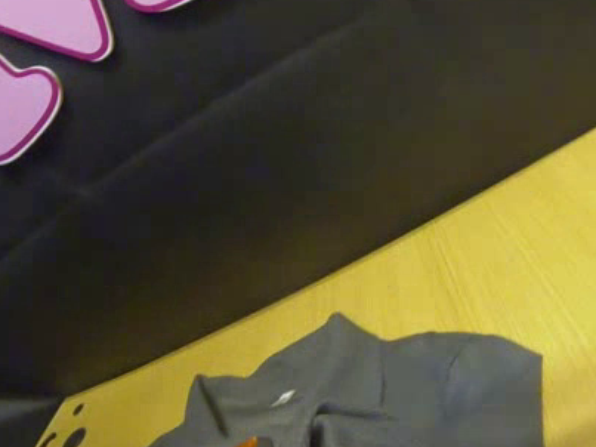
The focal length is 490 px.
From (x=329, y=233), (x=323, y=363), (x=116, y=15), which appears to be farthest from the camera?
(x=329, y=233)

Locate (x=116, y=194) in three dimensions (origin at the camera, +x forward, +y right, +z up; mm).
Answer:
(412, -165, 31)

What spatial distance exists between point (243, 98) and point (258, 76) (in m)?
0.024

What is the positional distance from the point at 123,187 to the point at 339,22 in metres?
0.243

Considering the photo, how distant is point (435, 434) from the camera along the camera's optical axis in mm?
255

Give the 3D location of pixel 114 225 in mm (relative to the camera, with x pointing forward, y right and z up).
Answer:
(433, -175, -2)

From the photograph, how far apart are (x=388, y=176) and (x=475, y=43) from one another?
0.507 ft

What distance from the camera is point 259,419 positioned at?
36.4 centimetres

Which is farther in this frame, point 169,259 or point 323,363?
point 169,259

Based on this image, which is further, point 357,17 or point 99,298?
point 99,298

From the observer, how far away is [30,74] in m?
0.329

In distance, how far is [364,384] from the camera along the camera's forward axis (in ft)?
1.088

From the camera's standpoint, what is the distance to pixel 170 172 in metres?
0.403

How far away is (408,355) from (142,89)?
30.7 centimetres

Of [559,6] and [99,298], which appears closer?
[559,6]

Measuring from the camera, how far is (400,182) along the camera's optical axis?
1.399 ft

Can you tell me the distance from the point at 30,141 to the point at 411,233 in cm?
37.3

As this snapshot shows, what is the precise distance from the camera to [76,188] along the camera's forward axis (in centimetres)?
40.4

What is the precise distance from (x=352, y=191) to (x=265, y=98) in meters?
0.126

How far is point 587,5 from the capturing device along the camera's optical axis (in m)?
0.319

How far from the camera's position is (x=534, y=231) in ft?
1.159

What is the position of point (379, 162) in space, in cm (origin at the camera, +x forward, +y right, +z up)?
(41.2, 7.2, 6.1)

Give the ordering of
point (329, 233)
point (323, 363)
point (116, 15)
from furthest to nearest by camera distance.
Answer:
1. point (329, 233)
2. point (323, 363)
3. point (116, 15)
